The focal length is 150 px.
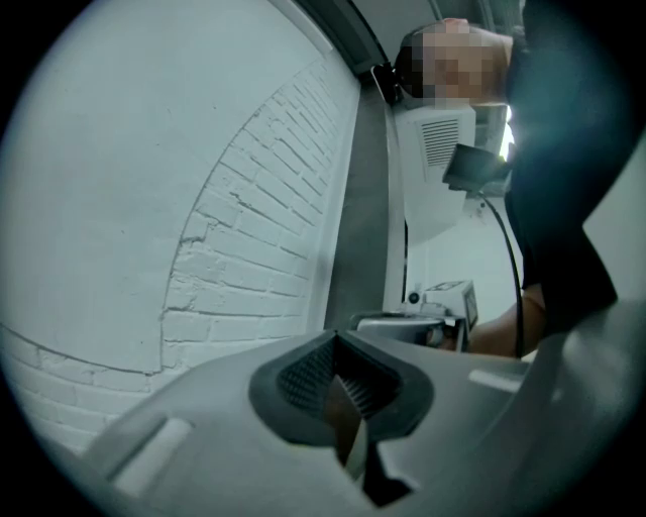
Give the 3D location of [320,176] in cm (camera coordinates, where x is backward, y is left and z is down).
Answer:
(-54.7, 1.6, -31.5)

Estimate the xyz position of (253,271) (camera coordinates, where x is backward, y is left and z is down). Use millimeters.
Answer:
(-351, 172, 33)

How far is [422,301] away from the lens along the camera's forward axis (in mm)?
182

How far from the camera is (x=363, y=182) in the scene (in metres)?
0.591

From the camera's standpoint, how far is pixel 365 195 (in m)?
0.569

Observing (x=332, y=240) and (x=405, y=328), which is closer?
(x=405, y=328)

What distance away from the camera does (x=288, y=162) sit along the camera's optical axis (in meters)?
0.420

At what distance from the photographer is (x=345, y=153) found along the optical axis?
675mm

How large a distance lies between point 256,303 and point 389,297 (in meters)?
0.408

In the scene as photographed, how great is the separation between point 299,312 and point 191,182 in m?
0.446

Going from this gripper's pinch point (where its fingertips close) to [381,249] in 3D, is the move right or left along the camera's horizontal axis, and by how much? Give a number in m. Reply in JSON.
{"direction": "right", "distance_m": 0.178}

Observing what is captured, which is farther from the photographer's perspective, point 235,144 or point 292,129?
point 292,129

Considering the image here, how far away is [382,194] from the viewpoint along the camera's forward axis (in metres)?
0.528

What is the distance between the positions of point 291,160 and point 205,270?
0.399 meters

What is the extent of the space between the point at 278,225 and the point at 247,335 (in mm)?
299

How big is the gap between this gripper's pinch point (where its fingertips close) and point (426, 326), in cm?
9.5

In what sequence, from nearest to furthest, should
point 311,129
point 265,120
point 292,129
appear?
point 265,120, point 292,129, point 311,129

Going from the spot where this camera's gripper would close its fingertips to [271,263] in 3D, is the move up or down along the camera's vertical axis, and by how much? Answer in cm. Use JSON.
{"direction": "up", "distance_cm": 3.9}

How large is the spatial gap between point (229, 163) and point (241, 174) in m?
0.038

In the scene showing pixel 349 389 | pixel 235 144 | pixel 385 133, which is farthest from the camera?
pixel 385 133

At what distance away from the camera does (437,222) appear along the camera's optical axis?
206.3 centimetres

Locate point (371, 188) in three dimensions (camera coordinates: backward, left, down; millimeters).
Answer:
(-561, -188, -275)

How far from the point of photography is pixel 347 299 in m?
0.509

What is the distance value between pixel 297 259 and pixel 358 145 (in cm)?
66.3

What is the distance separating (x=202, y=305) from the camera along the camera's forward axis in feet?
0.823

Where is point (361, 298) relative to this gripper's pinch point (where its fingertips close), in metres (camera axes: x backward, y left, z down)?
(-0.371, -0.114, 0.081)

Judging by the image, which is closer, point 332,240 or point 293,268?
point 293,268
